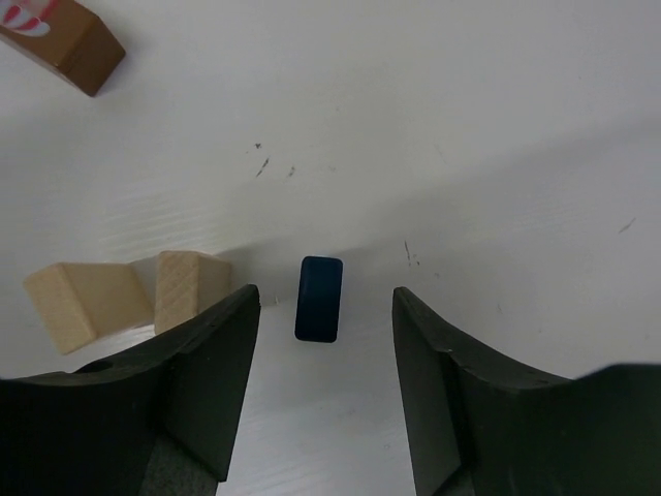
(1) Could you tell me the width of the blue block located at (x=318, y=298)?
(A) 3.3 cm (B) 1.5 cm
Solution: (B) 1.5 cm
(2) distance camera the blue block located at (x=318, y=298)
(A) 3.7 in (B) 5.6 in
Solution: (B) 5.6 in
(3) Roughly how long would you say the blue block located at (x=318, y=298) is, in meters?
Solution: 0.029 m
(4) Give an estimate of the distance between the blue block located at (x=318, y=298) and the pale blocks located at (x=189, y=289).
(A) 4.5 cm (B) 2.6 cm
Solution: (A) 4.5 cm
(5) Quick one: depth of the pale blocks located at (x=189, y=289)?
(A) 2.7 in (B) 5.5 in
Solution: (B) 5.5 in
